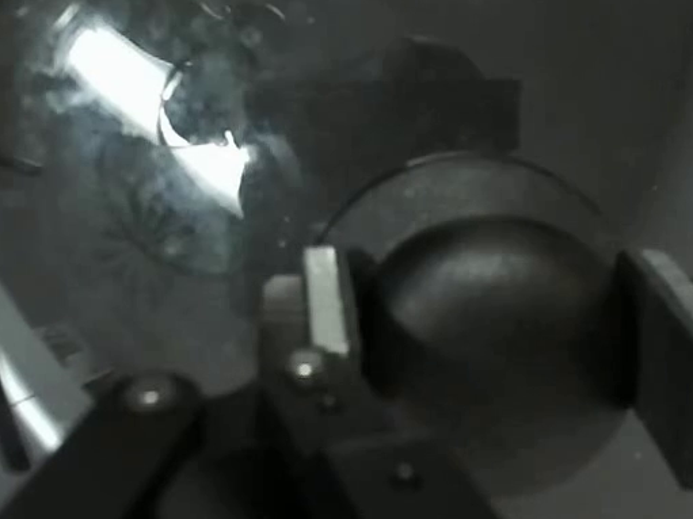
Find the distance between point (121, 437) and the camera.
(A) 9 inches
(B) 4 inches
(C) 2 inches
(D) 1 inch
Answer: (B) 4 inches
In this photo, does point (509, 338) lie less than 4 inches from the point the shot was taken from?
(A) No
(B) Yes
Answer: (A) No
Depth-wise, point (590, 455) or point (72, 105): which comes first?
(A) point (590, 455)
(B) point (72, 105)
Answer: (A) point (590, 455)
